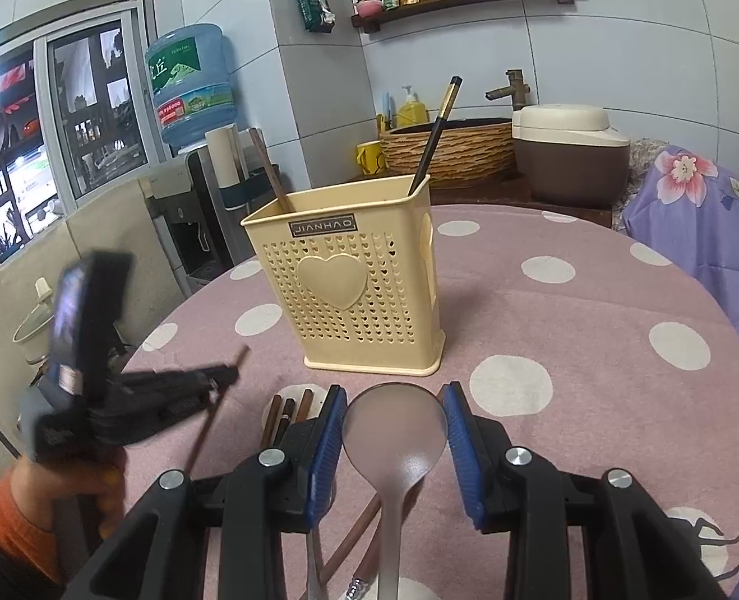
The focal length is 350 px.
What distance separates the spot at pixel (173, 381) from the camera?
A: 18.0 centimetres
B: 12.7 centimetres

A

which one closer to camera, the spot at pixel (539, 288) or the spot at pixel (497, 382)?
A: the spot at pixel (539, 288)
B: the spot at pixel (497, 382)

B

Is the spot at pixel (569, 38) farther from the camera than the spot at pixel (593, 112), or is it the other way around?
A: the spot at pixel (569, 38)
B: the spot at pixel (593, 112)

A

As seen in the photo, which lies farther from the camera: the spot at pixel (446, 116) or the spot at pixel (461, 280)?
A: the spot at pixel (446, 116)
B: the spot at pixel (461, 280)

B

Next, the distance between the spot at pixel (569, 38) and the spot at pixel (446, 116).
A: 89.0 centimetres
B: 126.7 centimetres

A

